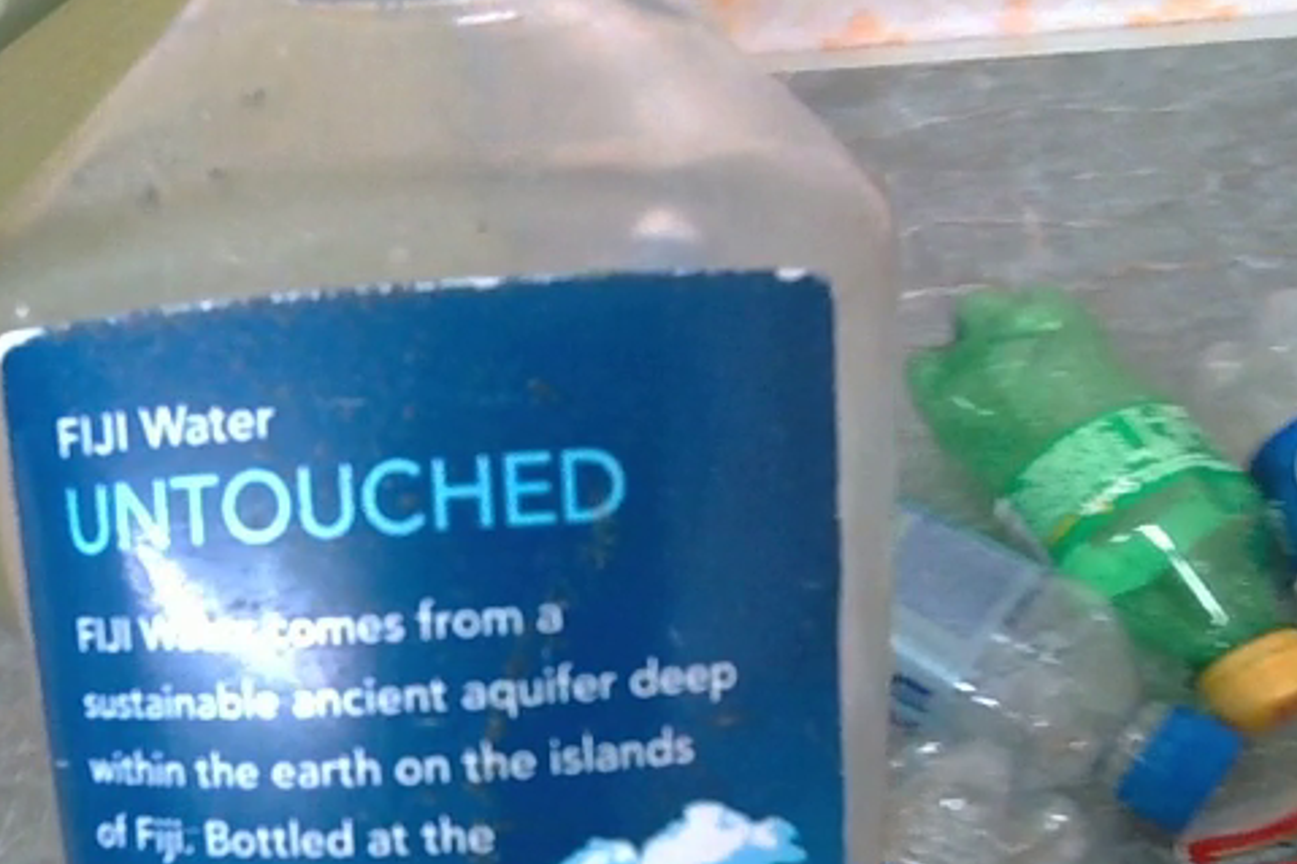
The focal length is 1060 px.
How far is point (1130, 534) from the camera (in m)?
0.301
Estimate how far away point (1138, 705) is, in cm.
29.2
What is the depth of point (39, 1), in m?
0.153
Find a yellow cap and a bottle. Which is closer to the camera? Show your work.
Yellow cap: pixel (1279, 675), depth ≈ 27.9 cm
Bottle: pixel (1092, 464), depth ≈ 30.8 cm
Compare the depths: 27.9 < 30.8
Closer: yellow cap
